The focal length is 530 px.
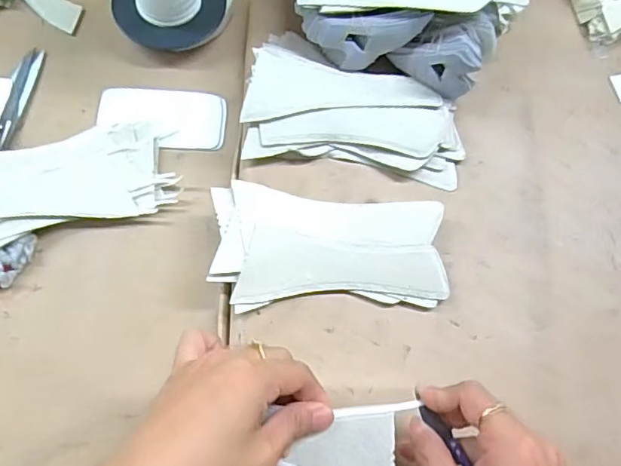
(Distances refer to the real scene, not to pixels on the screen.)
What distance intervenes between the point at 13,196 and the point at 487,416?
36.6 cm

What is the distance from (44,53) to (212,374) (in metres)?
0.36

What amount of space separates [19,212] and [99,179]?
0.06m

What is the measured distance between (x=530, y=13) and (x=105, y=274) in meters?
0.43

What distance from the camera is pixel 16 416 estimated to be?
15.33 inches

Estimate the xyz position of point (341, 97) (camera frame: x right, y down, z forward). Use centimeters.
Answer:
(2.5, -10.6, 41.6)

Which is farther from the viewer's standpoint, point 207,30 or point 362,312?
point 207,30

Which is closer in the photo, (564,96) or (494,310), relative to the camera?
(494,310)

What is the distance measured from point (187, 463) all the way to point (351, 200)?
0.24m

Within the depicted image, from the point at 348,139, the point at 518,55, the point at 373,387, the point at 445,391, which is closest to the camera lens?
the point at 445,391

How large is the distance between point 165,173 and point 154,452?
25.9 cm

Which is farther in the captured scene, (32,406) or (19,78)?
(19,78)

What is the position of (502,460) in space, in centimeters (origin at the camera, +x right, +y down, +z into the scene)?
(9.8, 11.7, 27.3)

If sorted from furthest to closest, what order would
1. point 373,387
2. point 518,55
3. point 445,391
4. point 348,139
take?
point 518,55 → point 348,139 → point 373,387 → point 445,391

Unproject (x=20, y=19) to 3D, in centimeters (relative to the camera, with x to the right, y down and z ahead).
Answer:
(-26.0, -19.1, 47.7)

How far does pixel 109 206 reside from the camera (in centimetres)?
42.6

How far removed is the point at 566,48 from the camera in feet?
1.55

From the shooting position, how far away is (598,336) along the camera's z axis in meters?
0.41

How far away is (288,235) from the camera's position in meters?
0.40

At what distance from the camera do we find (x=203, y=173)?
1.480 ft

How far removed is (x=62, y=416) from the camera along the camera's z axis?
0.39 m

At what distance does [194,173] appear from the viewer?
45.0cm

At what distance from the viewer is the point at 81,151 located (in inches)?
17.04
